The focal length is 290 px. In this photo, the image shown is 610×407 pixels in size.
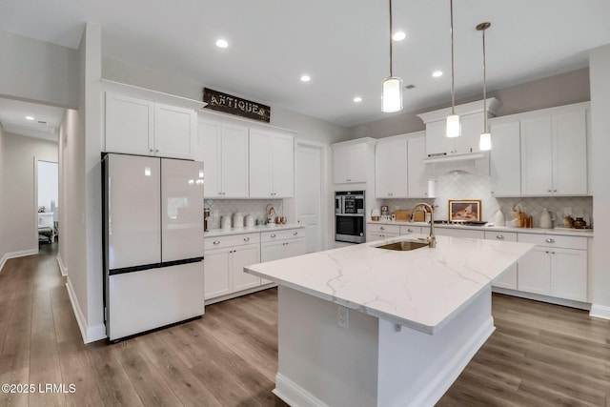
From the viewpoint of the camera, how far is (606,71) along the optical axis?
304 centimetres

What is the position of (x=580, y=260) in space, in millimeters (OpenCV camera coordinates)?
(3119, 646, 3238)

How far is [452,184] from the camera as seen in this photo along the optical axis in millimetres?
4672

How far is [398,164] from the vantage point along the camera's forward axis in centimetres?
504

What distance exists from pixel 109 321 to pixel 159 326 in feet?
1.47

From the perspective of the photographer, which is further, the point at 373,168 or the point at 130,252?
the point at 373,168

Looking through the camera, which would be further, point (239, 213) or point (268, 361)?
point (239, 213)

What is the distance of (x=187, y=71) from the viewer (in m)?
3.50

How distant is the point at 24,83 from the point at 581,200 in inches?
249

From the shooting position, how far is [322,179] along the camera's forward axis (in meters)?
5.67

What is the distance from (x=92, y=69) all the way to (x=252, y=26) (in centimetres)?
150

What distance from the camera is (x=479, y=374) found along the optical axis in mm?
2129

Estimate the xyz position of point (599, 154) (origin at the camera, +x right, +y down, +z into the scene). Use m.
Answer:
(3.18, -0.52, 3.09)

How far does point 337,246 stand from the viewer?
18.6 ft

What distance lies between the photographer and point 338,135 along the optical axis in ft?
19.7

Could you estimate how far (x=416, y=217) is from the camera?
5062mm

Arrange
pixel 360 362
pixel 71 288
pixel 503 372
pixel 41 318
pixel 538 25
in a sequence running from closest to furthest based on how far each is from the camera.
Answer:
pixel 360 362, pixel 503 372, pixel 538 25, pixel 41 318, pixel 71 288

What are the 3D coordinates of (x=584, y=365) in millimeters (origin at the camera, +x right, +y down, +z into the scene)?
(2157, 1249, 2209)

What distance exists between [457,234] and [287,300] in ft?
10.6

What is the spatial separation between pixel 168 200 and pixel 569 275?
14.9 ft

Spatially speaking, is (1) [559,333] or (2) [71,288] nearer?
(1) [559,333]

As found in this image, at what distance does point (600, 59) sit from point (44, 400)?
5749mm

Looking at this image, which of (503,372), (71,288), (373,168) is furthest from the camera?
(373,168)
